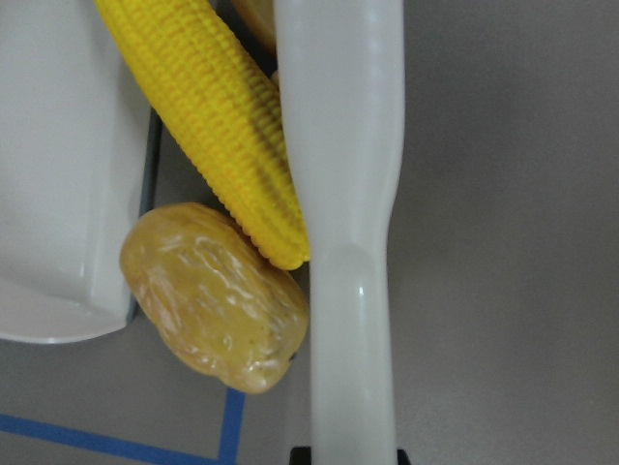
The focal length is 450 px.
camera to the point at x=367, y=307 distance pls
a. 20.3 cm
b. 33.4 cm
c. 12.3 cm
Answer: c. 12.3 cm
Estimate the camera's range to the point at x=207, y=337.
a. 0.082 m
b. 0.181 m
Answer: b. 0.181 m
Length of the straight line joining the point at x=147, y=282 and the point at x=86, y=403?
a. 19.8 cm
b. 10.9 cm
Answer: b. 10.9 cm
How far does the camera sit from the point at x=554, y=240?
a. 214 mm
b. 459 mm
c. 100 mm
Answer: a. 214 mm
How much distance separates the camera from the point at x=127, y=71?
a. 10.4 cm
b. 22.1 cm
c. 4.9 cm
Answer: b. 22.1 cm
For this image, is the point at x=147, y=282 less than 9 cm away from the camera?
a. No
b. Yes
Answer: a. No
